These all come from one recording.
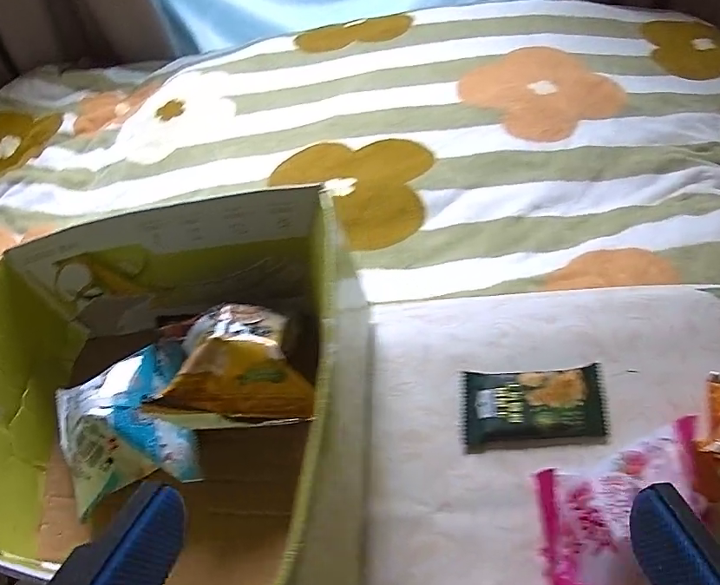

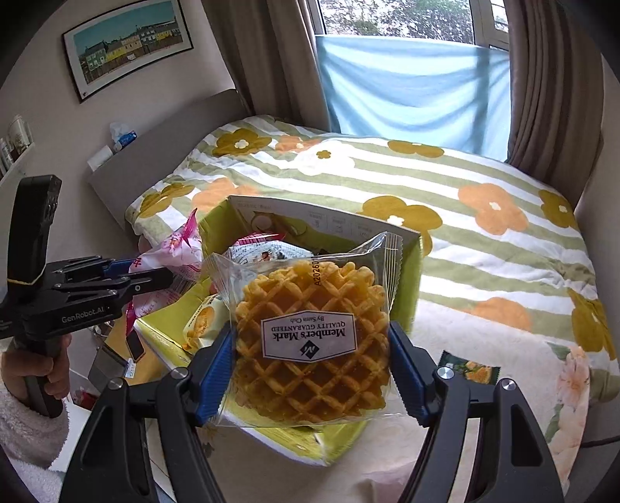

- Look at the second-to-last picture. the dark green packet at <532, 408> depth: 33.0 cm
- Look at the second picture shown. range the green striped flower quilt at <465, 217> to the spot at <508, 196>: 27.3 cm
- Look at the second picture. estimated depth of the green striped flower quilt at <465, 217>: 63.8 cm
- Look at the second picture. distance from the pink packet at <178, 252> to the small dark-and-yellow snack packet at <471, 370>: 35.4 cm
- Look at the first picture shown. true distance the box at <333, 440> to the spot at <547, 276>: 41.6 cm
